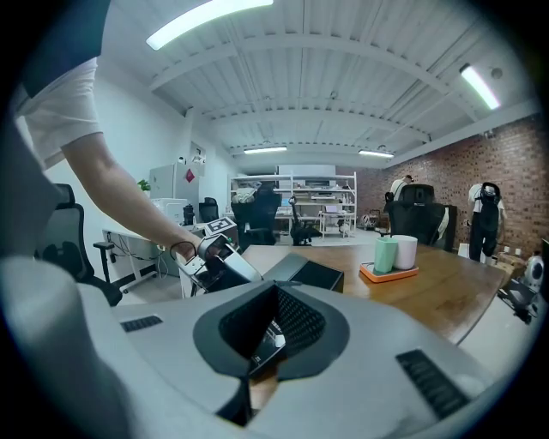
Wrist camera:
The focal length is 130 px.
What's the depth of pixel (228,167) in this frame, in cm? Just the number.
376.8
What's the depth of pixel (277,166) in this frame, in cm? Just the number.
395.1
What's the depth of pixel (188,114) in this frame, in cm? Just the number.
176.2
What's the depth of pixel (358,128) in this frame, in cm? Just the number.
238.9
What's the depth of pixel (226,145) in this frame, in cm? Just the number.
349.8
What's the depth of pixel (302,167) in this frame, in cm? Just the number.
395.2
